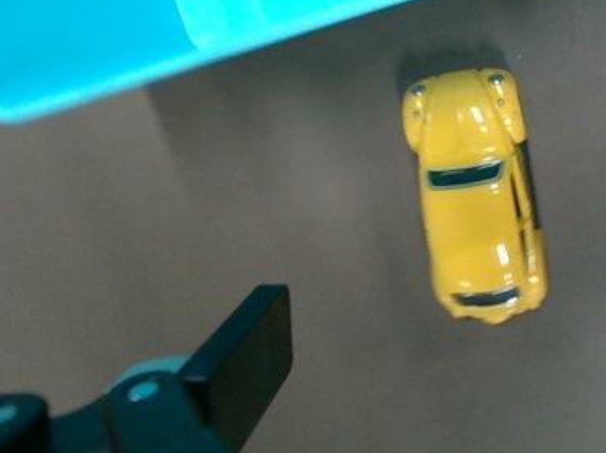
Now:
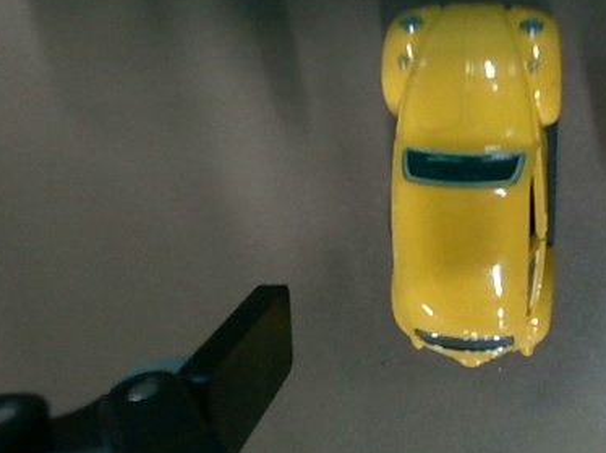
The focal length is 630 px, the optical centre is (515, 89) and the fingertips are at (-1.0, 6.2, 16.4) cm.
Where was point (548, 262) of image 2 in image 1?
[536, 237]
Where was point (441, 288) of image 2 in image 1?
[464, 263]
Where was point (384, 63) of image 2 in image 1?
[404, 119]
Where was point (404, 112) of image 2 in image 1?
[422, 148]
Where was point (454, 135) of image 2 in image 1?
[456, 156]
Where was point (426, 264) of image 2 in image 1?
[451, 247]
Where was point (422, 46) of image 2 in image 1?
[427, 103]
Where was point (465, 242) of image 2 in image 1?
[474, 226]
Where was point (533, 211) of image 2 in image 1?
[517, 198]
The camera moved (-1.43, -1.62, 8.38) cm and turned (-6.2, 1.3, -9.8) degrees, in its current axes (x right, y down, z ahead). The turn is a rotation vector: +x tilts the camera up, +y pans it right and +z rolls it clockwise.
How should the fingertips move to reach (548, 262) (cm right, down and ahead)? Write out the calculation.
In image 1: (536, 237)
Lens distortion: small
Corrected for the turn = (536, 237) rotated by (6.2, -1.3, 9.8) degrees = (502, 167)
Shift in y = 167 - 262 = -95 px
Pixels from centre = 167 - 89 = 78 px
Depth = (focal length * move down - pixels from centre * move ahead) / shift = (630 * (-1.62) - 78 * 8.38) / (-95) = (-1020.6 - 653.64) / (-95) = -1674.24 / (-95) = 17.6 cm
Right of the camera = (x - centre x) * depth / focal length = (548 - 515) * 17.6 / 630 = 0.9 cm
Down from the camera = (y - centre y) * depth / focal length = (262 - 89) * 17.6 / 630 = 4.8 cm
Offset = (right, down, depth) - fingertips = (0.9, 4.8, 17.6) - (-1.0, 6.2, 16.4) = (1.9, -1.4, 1.2) cm
Between the fingers? maybe
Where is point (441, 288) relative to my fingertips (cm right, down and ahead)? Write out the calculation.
In image 1: (464, 263)
Lens distortion: small
Corrected for the turn = (464, 263) rotated by (6.2, -1.3, 9.8) degrees = (428, 180)
Shift in y = 180 - 288 = -108 px
Pixels from centre = 180 - 89 = 91 px
Depth = (focal length * move down - pixels from centre * move ahead) / shift = (630 * (-1.62) - 91 * 8.38) / (-108) = (-1020.6 - 762.58) / (-108) = -1783.18 / (-108) = 16.5 cm
Right of the camera = (x - centre x) * depth / focal length = (441 - 515) * 16.5 / 630 = -1.9 cm
Down from the camera = (y - centre y) * depth / focal length = (288 - 89) * 16.5 / 630 = 5.2 cm
Offset = (right, down, depth) - fingertips = (-1.9, 5.2, 16.5) - (-1.0, 6.2, 16.4) = (-0.9, -1.0, 0.1) cm
Between the fingers? yes
